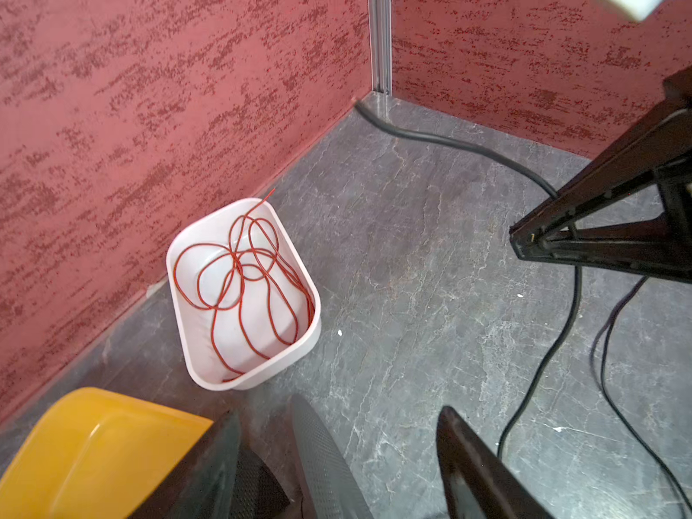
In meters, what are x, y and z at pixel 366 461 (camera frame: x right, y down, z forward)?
(0.021, 0.199, 0.309)

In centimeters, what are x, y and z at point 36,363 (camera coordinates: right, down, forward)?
(-43.9, 13.8, 40.1)

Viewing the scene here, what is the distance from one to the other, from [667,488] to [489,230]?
0.293m

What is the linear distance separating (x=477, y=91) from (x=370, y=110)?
21.2cm

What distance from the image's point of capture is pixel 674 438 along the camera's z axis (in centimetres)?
28.9

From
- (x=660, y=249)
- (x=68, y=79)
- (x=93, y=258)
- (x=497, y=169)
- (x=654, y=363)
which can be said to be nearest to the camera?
(x=660, y=249)

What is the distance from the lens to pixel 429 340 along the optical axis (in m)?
0.365

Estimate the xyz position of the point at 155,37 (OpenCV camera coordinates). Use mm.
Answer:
(-224, -244, 335)

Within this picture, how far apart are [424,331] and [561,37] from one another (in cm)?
46.8

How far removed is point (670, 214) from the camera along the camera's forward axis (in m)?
0.125

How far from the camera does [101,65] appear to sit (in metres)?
0.310

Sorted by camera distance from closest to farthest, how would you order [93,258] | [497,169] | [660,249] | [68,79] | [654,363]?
[660,249] → [68,79] → [654,363] → [93,258] → [497,169]

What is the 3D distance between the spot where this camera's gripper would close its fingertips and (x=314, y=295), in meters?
0.254

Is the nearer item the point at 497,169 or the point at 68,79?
the point at 68,79

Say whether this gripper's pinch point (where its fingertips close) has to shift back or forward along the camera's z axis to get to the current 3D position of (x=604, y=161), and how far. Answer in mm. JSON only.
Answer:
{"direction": "forward", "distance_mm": 40}

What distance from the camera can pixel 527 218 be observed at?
0.519 feet

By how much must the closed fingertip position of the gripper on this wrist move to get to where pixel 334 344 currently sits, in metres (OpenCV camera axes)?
(-0.012, 0.053, 0.284)

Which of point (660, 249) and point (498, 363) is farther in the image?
point (498, 363)

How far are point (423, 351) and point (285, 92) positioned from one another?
0.456 metres

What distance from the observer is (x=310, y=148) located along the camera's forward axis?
0.585m

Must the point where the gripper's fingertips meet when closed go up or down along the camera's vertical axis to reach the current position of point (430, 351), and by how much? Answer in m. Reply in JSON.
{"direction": "down", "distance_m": 0.054}

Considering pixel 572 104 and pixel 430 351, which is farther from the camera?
pixel 572 104

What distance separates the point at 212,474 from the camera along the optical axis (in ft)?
0.241

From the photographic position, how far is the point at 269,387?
14.21 inches

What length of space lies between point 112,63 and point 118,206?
0.530 feet

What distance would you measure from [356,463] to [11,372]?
0.473m

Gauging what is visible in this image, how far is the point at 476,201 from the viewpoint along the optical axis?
0.464 m
